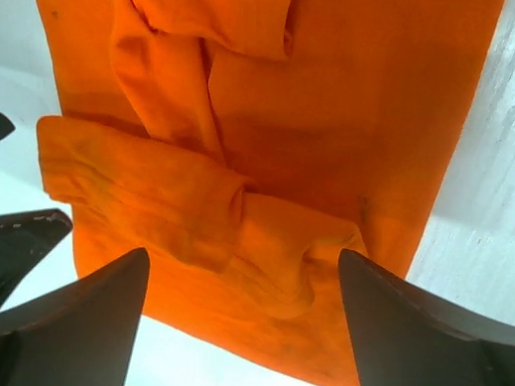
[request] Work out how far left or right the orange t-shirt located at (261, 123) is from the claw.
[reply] right 1.0 cm
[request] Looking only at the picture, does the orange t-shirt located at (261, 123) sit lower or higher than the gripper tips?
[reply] higher
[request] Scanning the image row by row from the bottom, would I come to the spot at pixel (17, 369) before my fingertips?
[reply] yes
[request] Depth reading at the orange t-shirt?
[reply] roughly 18.6 cm
